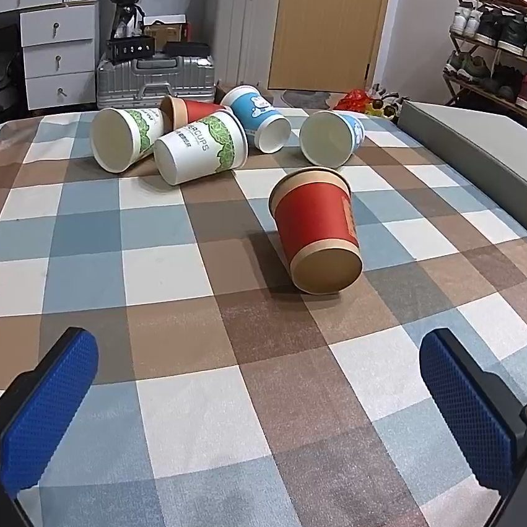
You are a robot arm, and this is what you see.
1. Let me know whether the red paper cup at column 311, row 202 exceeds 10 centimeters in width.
no
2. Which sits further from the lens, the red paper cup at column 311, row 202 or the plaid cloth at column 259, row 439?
the red paper cup
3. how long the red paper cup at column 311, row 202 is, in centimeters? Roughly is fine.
about 10 centimeters
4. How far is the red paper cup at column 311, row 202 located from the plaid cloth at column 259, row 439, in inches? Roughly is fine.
about 7 inches
